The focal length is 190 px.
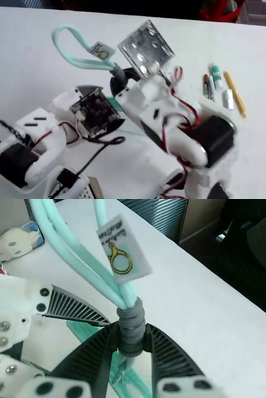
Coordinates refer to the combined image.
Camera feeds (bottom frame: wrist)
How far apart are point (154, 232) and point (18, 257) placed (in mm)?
371

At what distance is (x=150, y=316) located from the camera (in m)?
0.424

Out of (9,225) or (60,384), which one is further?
(9,225)

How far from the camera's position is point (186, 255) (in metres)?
0.527

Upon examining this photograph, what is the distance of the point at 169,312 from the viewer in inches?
17.13

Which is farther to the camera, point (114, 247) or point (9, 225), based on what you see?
point (9, 225)

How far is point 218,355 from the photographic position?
0.401 m

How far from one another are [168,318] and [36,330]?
279 mm

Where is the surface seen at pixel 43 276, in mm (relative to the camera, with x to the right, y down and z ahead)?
(-221, -53, 442)

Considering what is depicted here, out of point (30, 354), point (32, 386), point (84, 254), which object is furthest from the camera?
point (30, 354)

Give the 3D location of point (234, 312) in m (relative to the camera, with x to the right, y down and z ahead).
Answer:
(0.236, 0.032, 0.457)

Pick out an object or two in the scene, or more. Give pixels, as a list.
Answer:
- strap (79, 261)

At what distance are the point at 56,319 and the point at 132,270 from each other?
0.349m

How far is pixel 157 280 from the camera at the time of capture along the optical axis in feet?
1.555

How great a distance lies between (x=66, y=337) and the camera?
0.379 metres

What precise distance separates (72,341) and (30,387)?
32.3cm

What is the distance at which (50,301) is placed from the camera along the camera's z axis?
133 mm

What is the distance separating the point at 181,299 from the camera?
456mm
